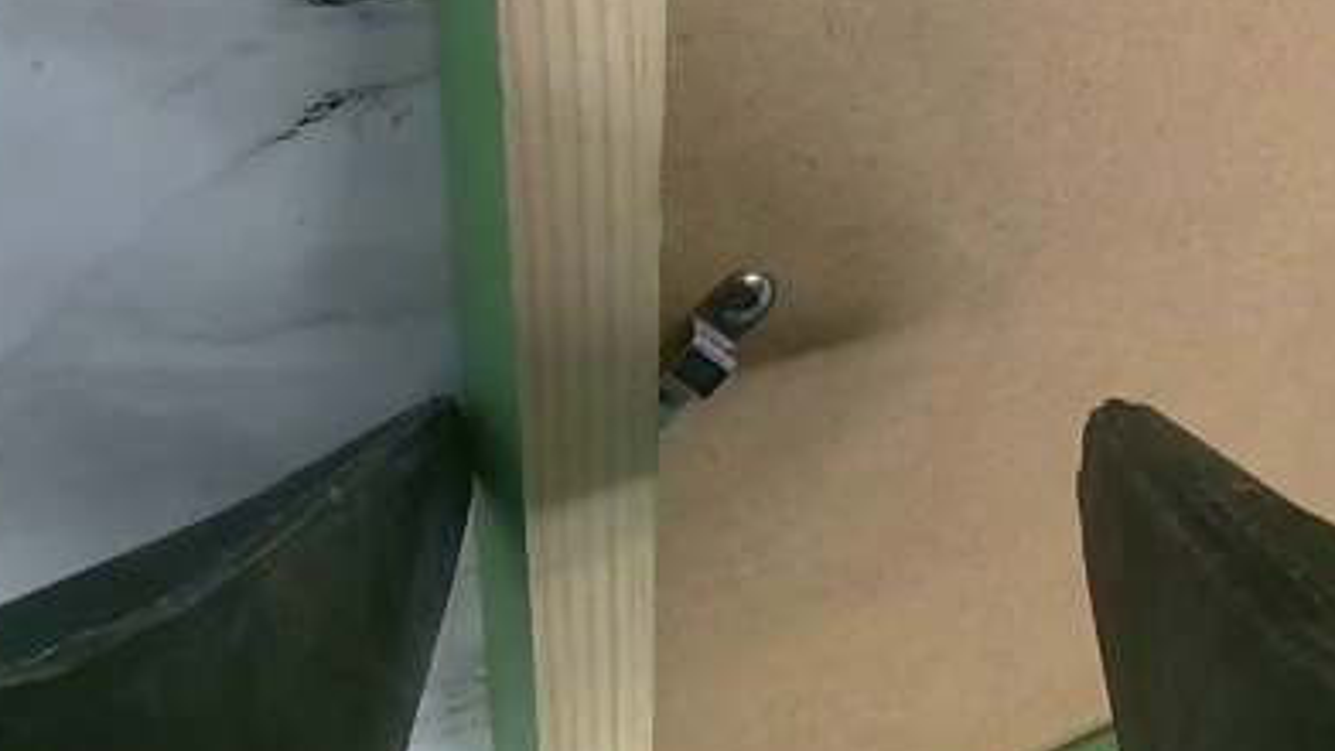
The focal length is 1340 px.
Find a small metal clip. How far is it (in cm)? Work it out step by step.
Pixel: (722, 339)
Edges: (670, 417), (755, 273)
Size in the image = √((755 - 670)² + (417 - 273)²) = 167 px
Actual size ≈ 2.0 cm
Depth = focal length · actual size / size in the image = 1340 · 2.0 / 167 = 16.0 cm
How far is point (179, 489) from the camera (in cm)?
13.9
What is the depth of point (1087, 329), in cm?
19.2
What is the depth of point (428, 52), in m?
0.129
